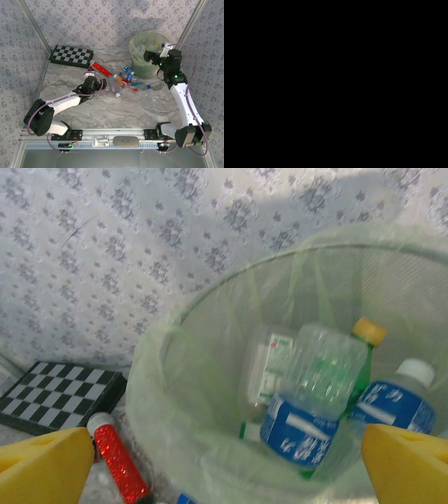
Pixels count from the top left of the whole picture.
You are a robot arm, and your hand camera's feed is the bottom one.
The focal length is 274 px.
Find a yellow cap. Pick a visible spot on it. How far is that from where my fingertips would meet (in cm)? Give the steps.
Where the fingertips would meet: pixel (227, 439), depth ≈ 9.3 cm
Yellow cap: pixel (369, 331), depth ≈ 27.5 cm
Ahead = object depth − fingertip depth = 27.5 − 9.3 = 18.2 cm
Right of the fingertips ≈ 14.5 cm
Down from the fingertips ≈ -4.0 cm
Total distance = √(ahead² + right² + down²) = √(18.2² + 14.5² + (-4.0)²) = 23.6 cm
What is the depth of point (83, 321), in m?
0.647
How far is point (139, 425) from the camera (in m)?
0.188
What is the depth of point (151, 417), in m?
0.180
